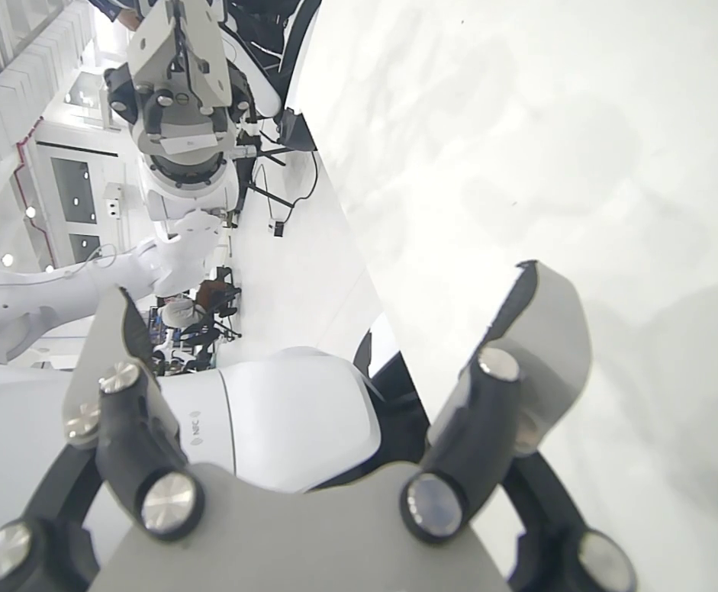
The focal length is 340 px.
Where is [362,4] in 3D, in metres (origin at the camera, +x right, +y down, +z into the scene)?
(0.003, -0.321, 0.342)

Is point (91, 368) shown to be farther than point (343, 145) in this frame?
No

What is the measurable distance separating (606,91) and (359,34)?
303mm

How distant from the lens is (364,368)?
0.83 meters

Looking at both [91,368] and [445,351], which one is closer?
[91,368]

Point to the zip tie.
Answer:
[175,18]

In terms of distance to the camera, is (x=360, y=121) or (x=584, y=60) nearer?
(x=584, y=60)

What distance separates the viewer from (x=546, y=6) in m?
0.17

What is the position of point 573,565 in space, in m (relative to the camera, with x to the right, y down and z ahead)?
(0.039, 0.049, 0.072)

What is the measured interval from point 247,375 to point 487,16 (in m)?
0.44

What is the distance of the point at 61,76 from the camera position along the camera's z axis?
3767mm

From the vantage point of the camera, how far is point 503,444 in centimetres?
7.4

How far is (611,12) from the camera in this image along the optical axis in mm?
148

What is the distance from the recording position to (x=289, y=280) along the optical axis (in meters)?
2.36

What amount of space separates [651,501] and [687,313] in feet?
0.24

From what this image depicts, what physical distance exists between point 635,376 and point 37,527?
19.1cm

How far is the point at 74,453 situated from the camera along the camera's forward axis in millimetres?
77

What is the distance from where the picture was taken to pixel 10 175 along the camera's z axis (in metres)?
3.41
